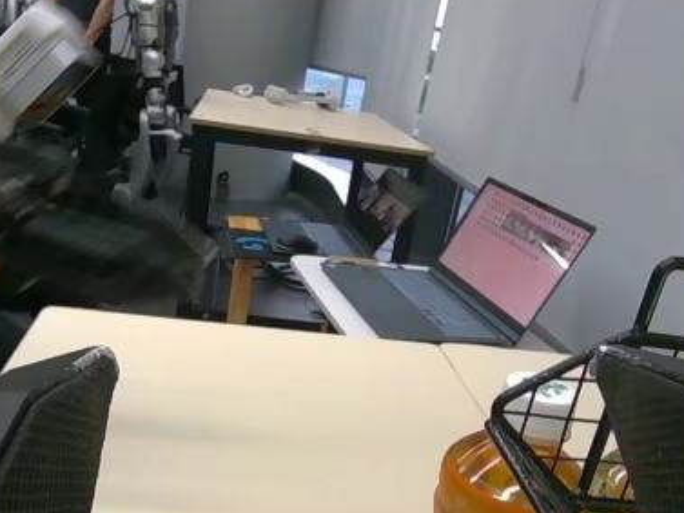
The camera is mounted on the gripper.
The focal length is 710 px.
Quick sanity check: the surface at (22,187) more than 70 cm out from the camera?
Answer:
No.
Estimate the true distance between the surface at (436,269) and the surface at (9,154). A rough figure will do. Tell me briefly.
Answer:
~112 cm
Determine whether the surface at (68,425) is positioned farther from the camera than the surface at (392,276).
Answer:
No.
nearer the camera? the surface at (436,269) or the surface at (9,154)
Answer in a sentence.
Answer:
The surface at (9,154) is nearer the lens.
I need the depth offset of the surface at (418,289) relative to the surface at (95,354), please. A rough figure will do. Tell me briefly.
Answer:
119 cm behind.
